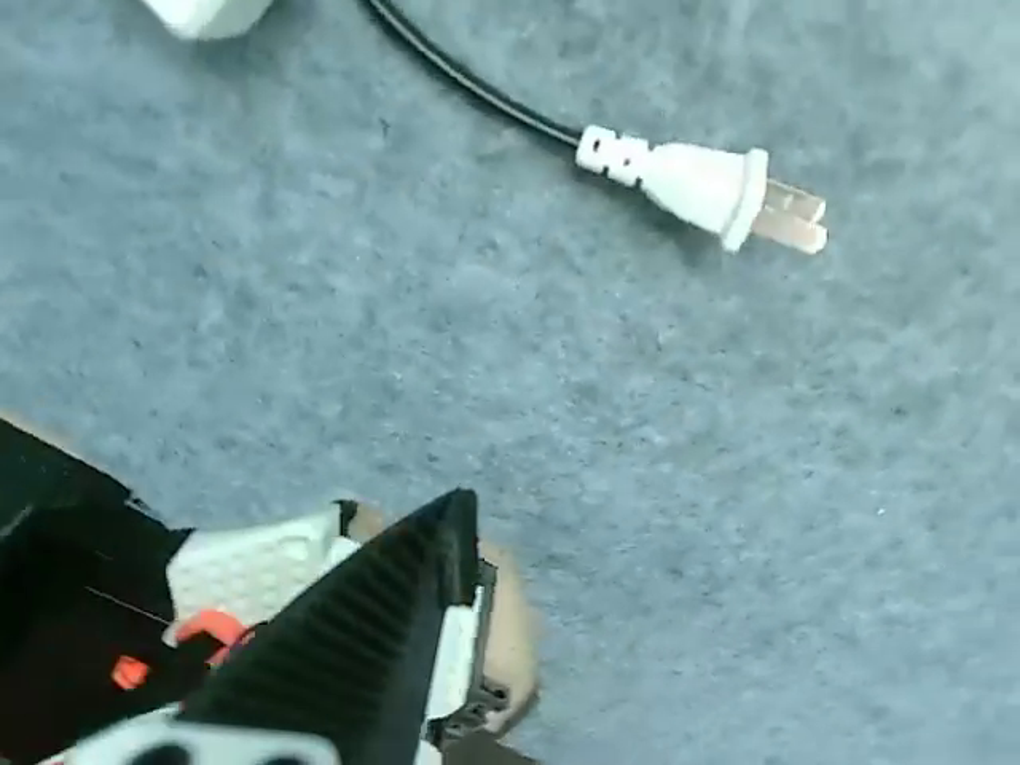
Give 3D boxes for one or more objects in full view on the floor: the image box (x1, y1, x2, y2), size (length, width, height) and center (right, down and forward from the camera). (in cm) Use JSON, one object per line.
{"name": "white plastic object", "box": [575, 126, 827, 253], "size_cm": [5.6, 1.7, 2.0], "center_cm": [4.2, -4.2, 14.9]}

